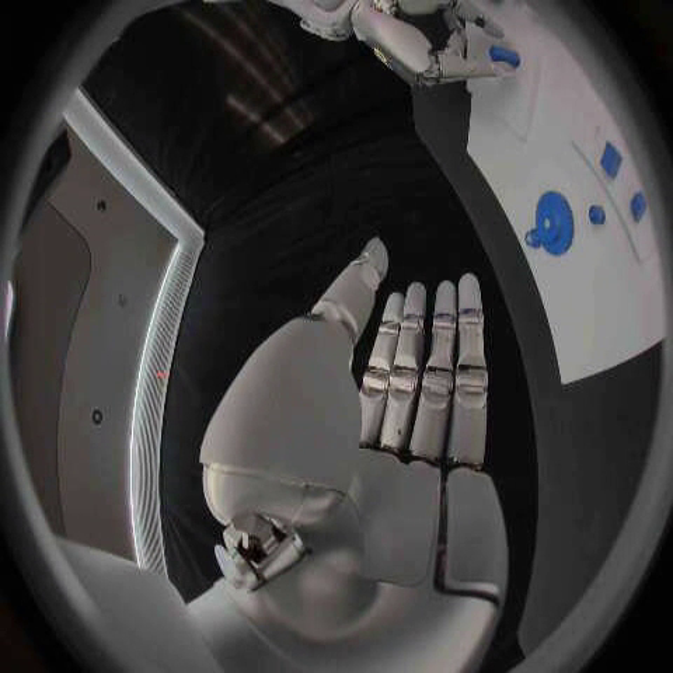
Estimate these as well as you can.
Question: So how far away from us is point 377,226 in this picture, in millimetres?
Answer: 788 mm

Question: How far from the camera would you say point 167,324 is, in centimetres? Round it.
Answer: 112 cm

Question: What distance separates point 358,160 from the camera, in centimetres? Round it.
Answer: 94 cm

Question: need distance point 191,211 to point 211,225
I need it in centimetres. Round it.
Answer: 22 cm

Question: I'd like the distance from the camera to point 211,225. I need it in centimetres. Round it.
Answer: 139 cm

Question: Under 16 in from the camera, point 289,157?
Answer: no

